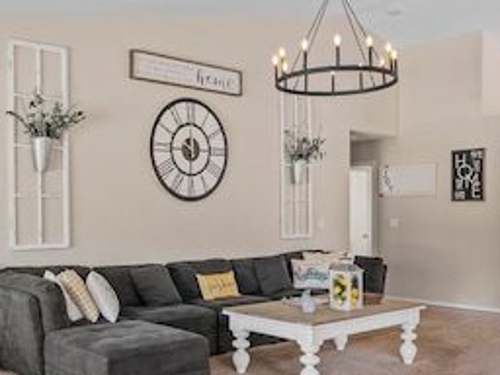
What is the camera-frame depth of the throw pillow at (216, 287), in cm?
611.9
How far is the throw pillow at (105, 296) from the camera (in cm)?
493.4
